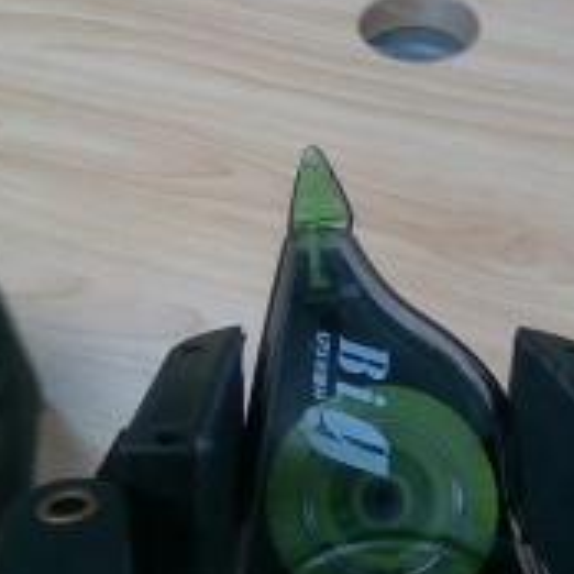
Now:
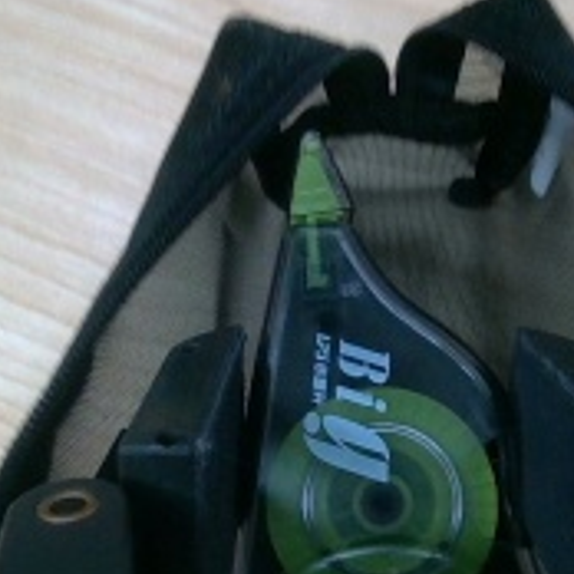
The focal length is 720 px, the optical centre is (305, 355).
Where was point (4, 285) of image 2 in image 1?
out of view
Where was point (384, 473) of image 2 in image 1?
moved
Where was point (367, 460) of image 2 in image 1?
moved
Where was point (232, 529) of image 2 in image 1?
on the gripper
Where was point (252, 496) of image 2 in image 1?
on the gripper
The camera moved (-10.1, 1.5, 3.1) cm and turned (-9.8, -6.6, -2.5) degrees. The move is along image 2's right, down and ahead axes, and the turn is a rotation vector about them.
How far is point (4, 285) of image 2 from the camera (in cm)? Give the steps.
Match in image 1: out of view, so can't triangulate
Depth ~ 19.5 cm
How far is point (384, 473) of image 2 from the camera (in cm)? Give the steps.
Match in image 1: it moved, so can't triangulate
Depth ~ 8.4 cm
